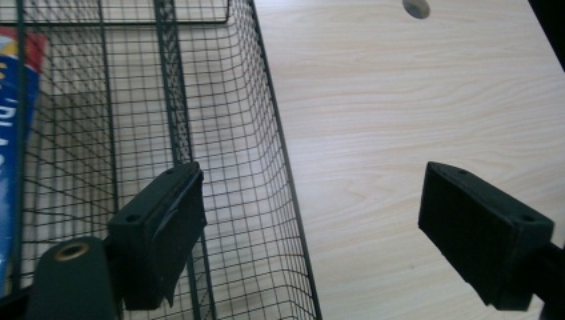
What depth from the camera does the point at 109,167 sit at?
28.6cm

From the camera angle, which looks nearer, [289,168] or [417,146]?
[289,168]

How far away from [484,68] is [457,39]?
6.1 cm

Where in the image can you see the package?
(15, 134)

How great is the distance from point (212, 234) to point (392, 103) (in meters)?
0.281

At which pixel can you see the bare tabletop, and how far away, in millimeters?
[415,120], 386 millimeters

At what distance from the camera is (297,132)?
1.125ft

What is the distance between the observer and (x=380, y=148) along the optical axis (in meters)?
0.362

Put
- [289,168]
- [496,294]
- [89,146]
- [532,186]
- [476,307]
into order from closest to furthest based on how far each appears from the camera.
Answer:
1. [496,294]
2. [289,168]
3. [89,146]
4. [476,307]
5. [532,186]

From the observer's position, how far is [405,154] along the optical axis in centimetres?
36.8

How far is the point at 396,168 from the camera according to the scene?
35.9 cm

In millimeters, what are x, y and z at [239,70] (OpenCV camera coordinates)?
(-52, -109, 348)

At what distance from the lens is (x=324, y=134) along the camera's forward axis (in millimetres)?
350

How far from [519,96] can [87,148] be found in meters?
0.585

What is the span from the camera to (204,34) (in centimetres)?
35.1

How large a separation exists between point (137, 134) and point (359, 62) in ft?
0.956

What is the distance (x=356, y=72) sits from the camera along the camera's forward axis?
387mm

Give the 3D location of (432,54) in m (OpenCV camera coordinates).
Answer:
(0.222, -0.158, 0.427)

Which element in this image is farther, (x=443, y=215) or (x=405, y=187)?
(x=405, y=187)
